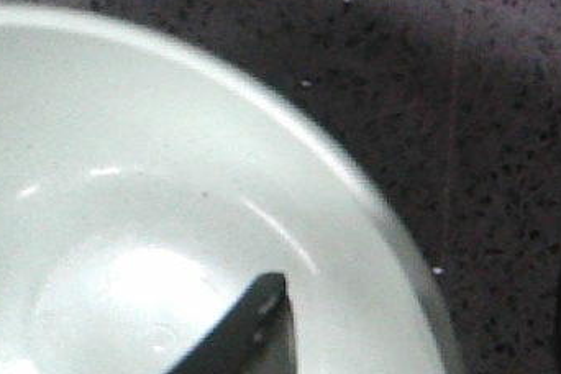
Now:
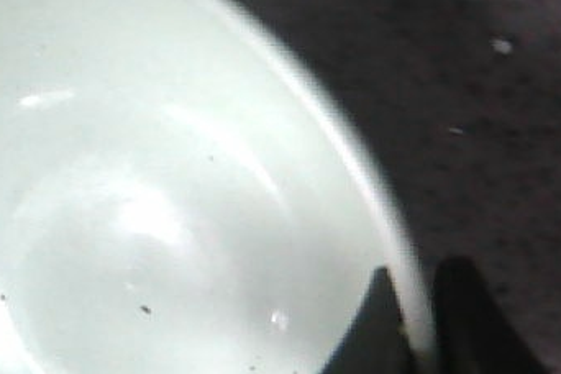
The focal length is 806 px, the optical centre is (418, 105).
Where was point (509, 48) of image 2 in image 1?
out of view
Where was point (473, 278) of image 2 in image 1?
on the gripper
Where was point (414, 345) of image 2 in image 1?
on the gripper
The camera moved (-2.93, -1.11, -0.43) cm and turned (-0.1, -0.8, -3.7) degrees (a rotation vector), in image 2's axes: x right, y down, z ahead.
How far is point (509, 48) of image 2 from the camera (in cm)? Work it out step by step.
Match in image 1: out of view, so can't triangulate
Depth by eye ≈ 16.8 cm
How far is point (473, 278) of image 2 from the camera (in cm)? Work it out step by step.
Match in image 1: it moves with the camera, so can't triangulate
Depth by eye ≈ 10.7 cm
